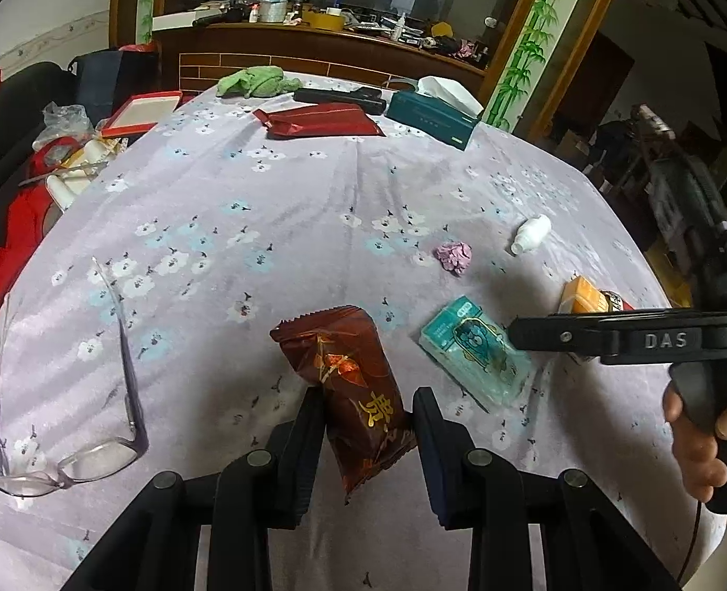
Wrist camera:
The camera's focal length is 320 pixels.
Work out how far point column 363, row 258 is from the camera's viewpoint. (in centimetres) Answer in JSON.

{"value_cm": 26.3}

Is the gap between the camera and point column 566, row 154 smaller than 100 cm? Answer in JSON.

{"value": false}

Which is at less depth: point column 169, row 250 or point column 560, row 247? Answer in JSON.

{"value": "point column 169, row 250"}

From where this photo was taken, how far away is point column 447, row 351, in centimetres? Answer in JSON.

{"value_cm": 21.3}

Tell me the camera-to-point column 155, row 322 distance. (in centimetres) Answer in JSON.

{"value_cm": 18.6}

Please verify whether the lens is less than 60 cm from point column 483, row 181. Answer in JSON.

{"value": true}

